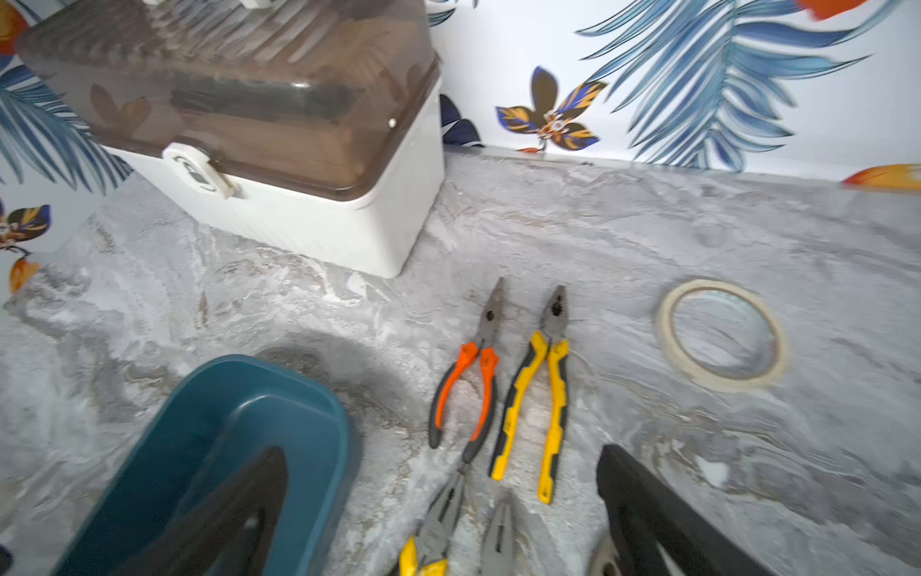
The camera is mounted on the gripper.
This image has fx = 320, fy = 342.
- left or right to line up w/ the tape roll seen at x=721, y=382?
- Right
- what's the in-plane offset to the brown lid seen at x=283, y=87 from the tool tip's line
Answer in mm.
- 104 mm left, 100 mm up
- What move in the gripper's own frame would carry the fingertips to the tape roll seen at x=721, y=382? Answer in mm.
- 227 mm right, 101 mm down, 144 mm forward
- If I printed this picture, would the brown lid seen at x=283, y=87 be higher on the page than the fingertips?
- Yes
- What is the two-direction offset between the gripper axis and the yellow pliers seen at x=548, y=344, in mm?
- 94 mm right, 96 mm down
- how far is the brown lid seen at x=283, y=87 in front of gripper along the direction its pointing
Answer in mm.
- 168 mm
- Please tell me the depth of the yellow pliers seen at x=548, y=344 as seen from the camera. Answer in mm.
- 302 mm
